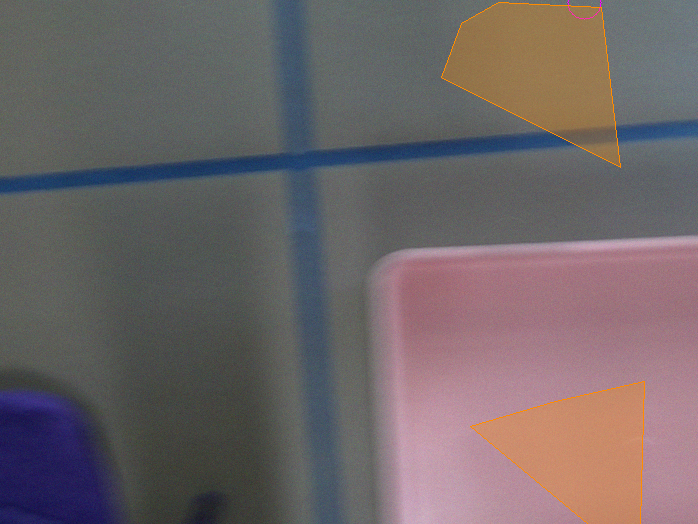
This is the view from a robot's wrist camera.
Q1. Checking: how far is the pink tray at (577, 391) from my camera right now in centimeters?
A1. 35.0

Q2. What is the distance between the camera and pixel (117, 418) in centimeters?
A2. 36.2

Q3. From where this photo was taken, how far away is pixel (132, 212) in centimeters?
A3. 35.9

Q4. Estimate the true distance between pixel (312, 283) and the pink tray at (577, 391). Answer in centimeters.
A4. 17.6

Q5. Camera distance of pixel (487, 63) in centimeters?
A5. 35.3

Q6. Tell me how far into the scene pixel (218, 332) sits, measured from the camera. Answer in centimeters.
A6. 35.9

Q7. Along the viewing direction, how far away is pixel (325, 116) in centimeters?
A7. 35.5

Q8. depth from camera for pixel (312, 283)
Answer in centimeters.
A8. 35.7

